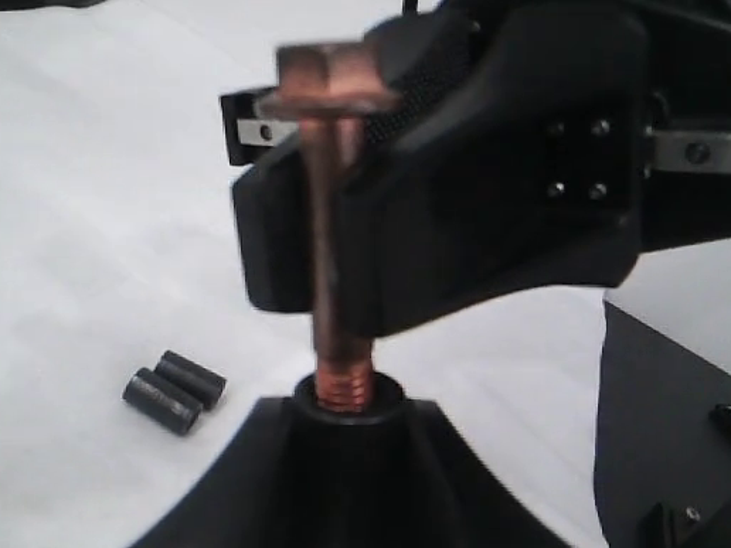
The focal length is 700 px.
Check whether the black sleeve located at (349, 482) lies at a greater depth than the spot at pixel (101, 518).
No
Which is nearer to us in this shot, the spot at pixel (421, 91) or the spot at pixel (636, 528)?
The spot at pixel (421, 91)
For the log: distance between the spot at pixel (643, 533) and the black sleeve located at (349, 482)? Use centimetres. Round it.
37 cm
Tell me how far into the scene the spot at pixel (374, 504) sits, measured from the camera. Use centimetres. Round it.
11 cm
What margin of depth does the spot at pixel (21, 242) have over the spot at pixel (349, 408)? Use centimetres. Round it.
27 cm
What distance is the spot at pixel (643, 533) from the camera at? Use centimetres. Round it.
41 cm
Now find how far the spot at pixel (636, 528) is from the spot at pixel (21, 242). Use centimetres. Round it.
38 cm
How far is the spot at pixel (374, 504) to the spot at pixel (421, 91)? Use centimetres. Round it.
6 cm
